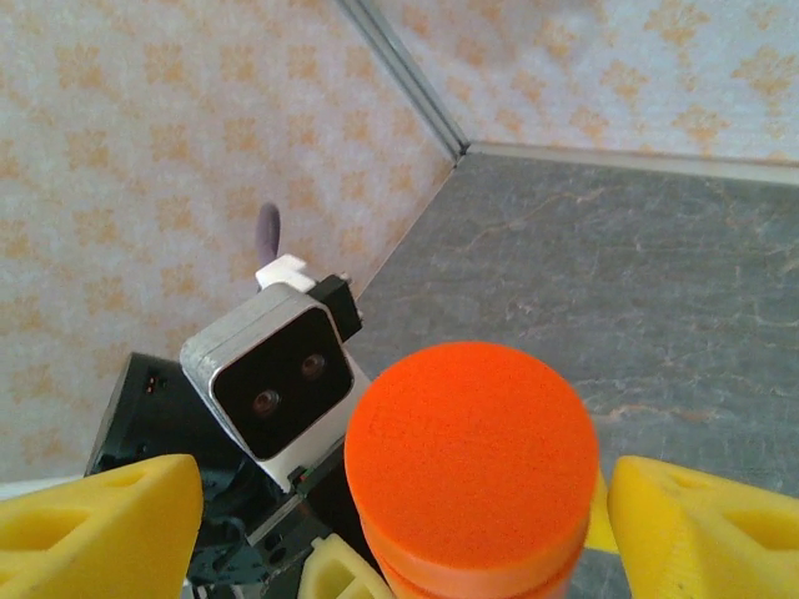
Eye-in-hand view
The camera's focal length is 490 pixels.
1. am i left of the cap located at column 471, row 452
Yes.
